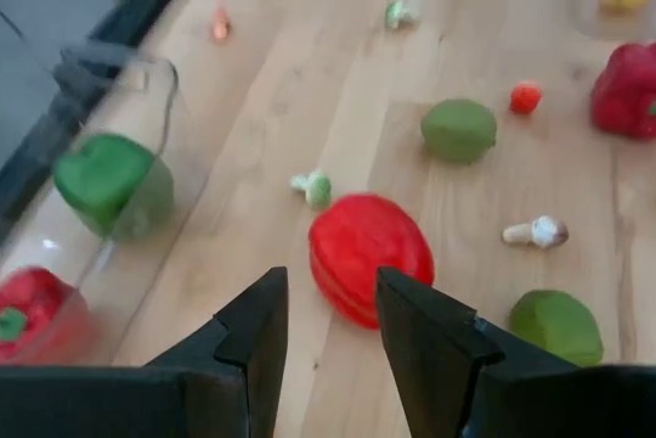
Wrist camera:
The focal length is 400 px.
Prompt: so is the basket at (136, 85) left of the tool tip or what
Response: Yes

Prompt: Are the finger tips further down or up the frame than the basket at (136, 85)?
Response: The finger tips are further down in the frame.

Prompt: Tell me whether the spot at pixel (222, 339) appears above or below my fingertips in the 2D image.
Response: In the 2D image, the spot at pixel (222, 339) is below the fingertips.

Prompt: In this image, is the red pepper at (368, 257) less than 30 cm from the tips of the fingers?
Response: Yes

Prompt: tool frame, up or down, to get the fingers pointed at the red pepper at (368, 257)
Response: Move the gripper down.

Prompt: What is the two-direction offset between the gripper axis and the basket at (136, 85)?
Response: You'd move 18.8 cm to the left and 5.0 cm up.

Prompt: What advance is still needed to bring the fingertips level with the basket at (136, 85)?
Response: The basket at (136, 85): 36.4 cm.

